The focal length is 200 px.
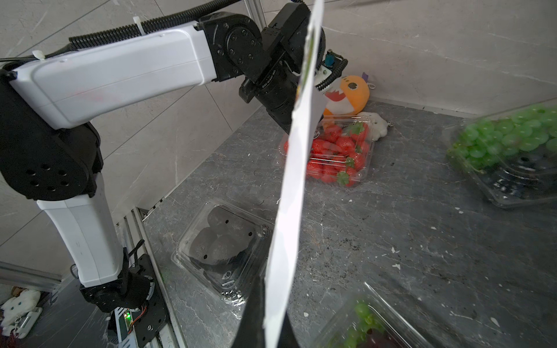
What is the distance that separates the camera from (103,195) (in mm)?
293

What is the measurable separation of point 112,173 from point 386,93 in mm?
843

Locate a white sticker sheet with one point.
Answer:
(300,151)

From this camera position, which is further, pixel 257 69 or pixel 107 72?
pixel 257 69

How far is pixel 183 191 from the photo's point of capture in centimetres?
63.3

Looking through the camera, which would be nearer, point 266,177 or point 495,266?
point 495,266

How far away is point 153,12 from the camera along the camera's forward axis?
0.52 metres

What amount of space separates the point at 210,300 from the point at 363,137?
1.481 feet

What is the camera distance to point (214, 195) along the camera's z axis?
57.1 centimetres

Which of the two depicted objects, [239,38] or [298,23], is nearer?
[239,38]

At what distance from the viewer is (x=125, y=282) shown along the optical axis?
38.7 centimetres

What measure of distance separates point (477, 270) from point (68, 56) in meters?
0.55

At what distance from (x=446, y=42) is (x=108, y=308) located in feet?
2.78

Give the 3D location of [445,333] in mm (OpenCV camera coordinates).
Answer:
(237, 198, 260)

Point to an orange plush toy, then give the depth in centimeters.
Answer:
[350,93], 48.2 centimeters

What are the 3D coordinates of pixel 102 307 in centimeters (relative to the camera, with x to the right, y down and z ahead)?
(-32.4, 24.4, 38.1)

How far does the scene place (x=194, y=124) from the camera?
70.1 cm

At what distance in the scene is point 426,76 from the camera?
0.46m

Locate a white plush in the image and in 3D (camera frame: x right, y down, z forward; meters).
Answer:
(376, 123), at (0.256, -0.113, 0.457)

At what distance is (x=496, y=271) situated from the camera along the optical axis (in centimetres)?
27.6
